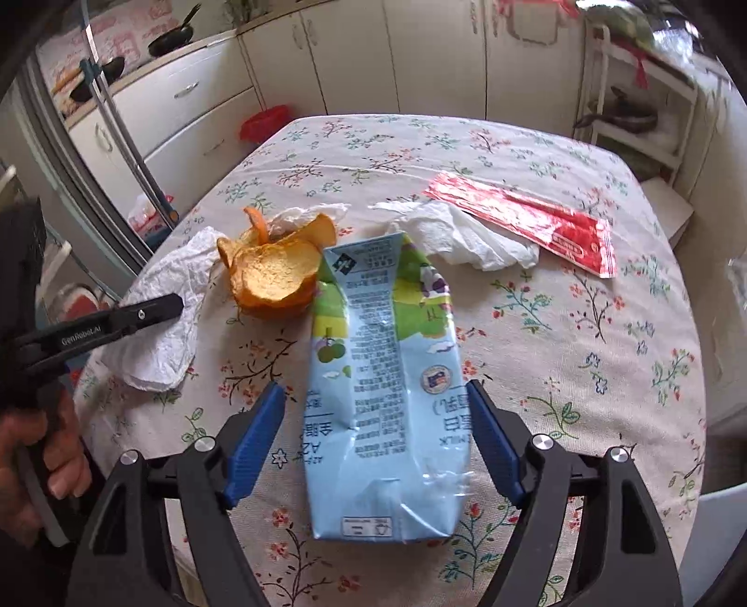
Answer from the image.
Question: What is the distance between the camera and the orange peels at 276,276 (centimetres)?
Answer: 15.6 cm

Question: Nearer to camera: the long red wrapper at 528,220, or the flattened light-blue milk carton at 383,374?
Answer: the flattened light-blue milk carton

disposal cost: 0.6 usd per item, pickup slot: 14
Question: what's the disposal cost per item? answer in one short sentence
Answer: the disposal cost is 0.6 usd per item.

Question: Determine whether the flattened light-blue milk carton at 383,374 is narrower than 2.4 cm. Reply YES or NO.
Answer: NO

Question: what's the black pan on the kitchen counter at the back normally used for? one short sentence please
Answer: it's normally used for cooking or frying food on a stove.

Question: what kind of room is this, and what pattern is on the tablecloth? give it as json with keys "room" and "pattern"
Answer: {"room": "kitchen", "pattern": "floral"}

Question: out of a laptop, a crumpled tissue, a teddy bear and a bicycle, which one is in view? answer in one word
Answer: tissue

